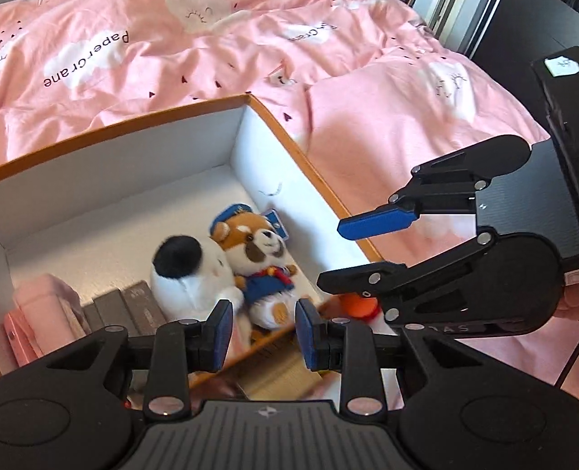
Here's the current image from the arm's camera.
<question>Estimate the real-world distance between the surface at <379, 280> and the white plush at <189, 273>.</question>
<answer>~5.5 inches.</answer>
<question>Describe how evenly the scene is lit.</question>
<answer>The bedding and the inside of the box are brightly lit, while the black gripper parts look much darker.</answer>
<question>Who's farther from the camera here, the pink bedspread at <130, 51> or the box at <107, 133>?</question>
<answer>The pink bedspread.</answer>
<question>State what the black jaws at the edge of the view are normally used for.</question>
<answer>Gripping and picking up objects</answer>
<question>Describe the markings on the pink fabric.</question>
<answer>The pink fabric is printed with small dark markings and pale patches.</answer>
<question>Which is the more faraway one, the white plush at <189, 273> or the surface at <376, 19>?</question>
<answer>The surface at <376, 19>.</answer>
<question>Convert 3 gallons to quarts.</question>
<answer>3 gallons is equal to 12 quarts.</answer>
